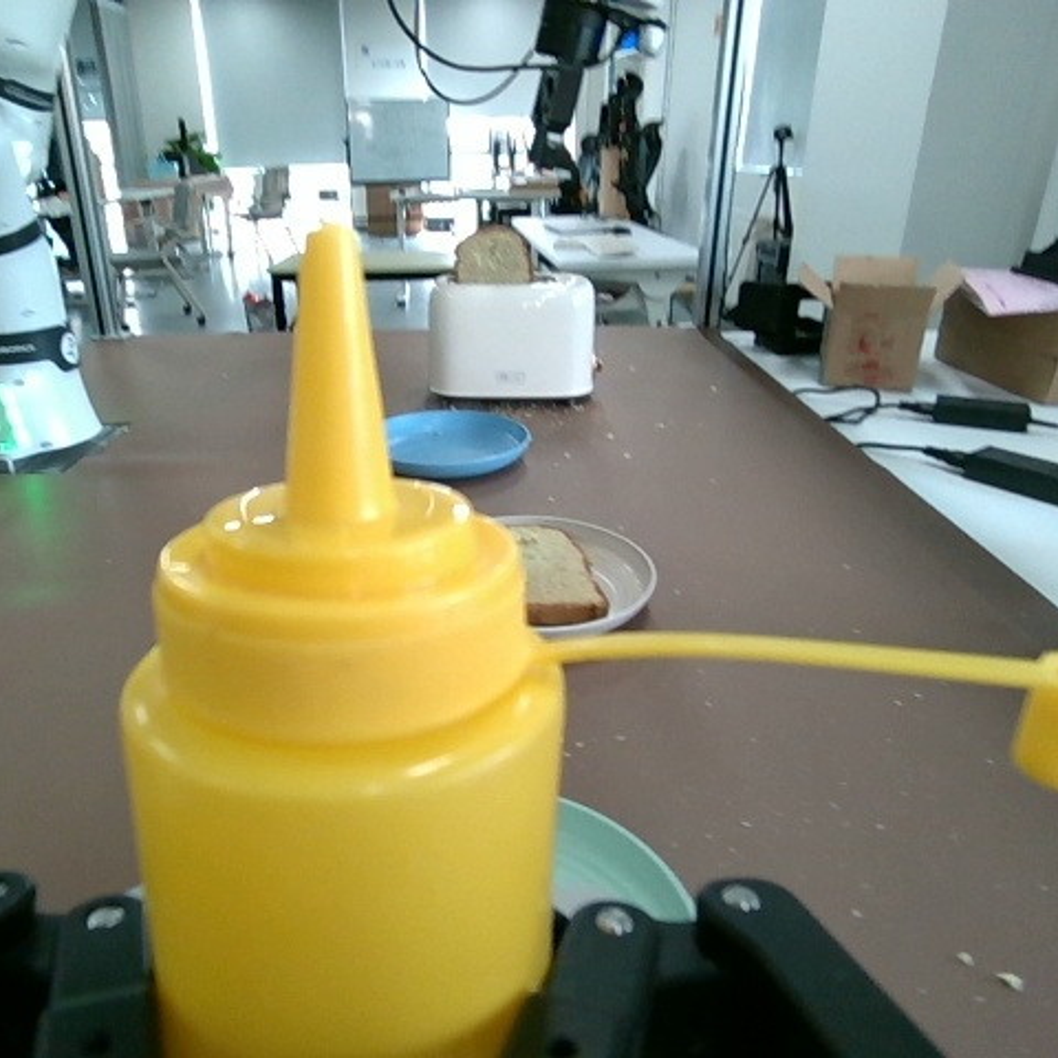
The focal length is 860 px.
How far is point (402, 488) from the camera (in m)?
0.095
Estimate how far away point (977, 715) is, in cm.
54.6
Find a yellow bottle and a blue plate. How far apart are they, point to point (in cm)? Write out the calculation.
Yellow bottle: at (344, 699), depth ≈ 7.7 cm
Blue plate: at (448, 446), depth ≈ 101.6 cm
Difference across the image ≈ 11.9 cm
Depth difference = 101.6 − 7.7 = 93.9 cm
Total distance = √(difference across the image² + depth difference²) = √(11.9² + 93.9²) = 94.7 cm
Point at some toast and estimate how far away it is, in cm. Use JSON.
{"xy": [560, 589], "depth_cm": 66.3}
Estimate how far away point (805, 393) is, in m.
1.235
